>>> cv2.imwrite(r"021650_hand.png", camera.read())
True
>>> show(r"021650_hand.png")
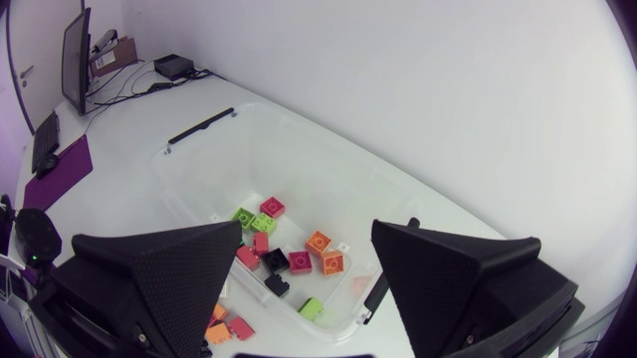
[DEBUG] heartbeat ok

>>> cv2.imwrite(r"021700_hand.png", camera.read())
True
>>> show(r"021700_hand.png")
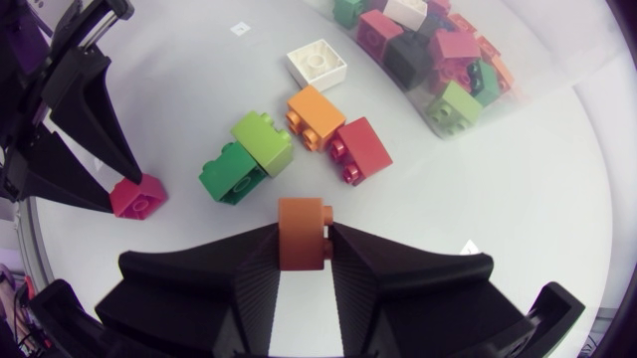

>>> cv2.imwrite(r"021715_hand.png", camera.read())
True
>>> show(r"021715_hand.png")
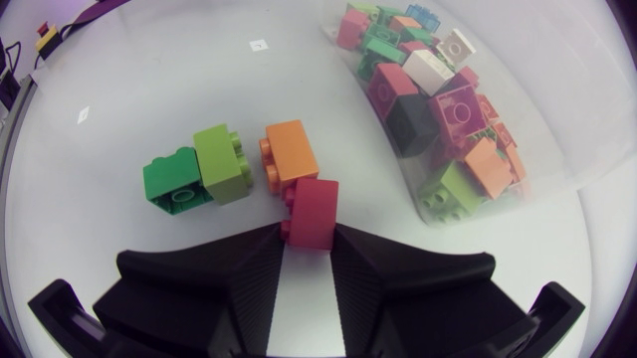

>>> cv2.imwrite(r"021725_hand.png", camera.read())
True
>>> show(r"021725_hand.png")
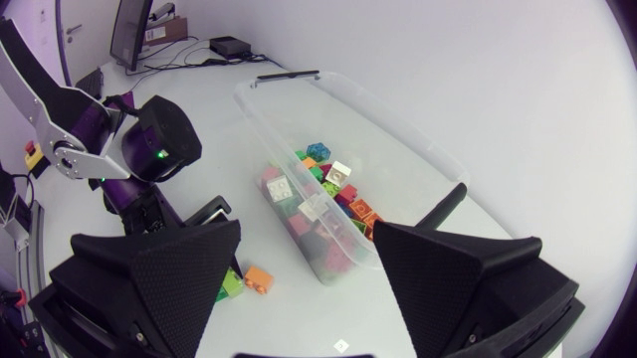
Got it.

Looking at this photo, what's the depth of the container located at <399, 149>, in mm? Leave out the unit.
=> 292
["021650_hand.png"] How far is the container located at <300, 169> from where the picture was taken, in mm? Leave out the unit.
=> 326
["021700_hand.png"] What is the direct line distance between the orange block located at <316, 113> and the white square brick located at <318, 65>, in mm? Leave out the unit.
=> 48
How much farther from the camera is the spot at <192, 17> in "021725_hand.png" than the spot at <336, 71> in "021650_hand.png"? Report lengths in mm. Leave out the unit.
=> 914
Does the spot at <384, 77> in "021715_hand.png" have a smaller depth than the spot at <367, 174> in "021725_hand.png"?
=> yes
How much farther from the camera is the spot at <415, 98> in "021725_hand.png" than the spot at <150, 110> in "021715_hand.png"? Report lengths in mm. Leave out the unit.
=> 358
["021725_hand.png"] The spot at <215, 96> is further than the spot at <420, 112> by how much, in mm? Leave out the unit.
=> 93
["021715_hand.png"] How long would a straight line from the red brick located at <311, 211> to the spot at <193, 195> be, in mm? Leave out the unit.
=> 66
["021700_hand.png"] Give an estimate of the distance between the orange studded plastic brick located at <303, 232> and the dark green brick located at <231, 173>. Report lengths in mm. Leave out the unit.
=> 55
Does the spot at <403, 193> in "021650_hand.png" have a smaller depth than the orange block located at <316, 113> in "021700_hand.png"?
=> no
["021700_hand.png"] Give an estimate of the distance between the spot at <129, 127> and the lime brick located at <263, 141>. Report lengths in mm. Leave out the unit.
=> 153
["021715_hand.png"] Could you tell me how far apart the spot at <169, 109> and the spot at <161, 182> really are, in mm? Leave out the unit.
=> 85
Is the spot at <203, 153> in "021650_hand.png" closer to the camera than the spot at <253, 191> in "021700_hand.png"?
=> no
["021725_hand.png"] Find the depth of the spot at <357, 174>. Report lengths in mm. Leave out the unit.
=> 360
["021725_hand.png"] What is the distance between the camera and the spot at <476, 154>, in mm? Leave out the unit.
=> 429
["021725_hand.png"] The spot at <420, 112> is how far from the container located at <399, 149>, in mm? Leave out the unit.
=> 291
